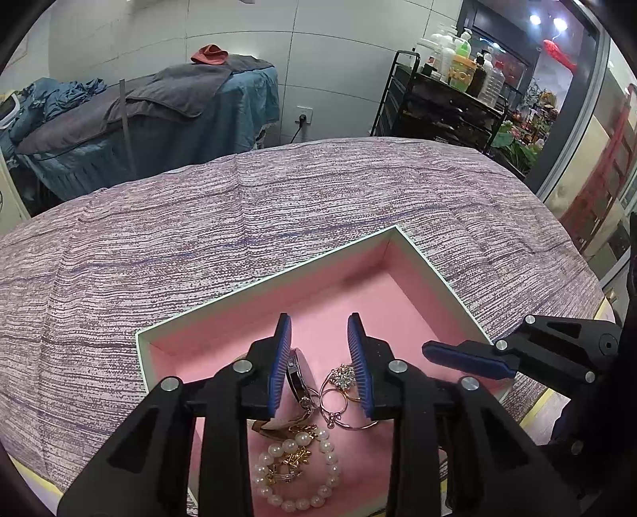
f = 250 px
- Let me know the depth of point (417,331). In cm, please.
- The depth is 17.7cm.
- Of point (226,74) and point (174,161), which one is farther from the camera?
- It would be point (174,161).
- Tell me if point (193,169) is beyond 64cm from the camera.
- No
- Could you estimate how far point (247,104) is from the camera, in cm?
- Around 63.0cm.
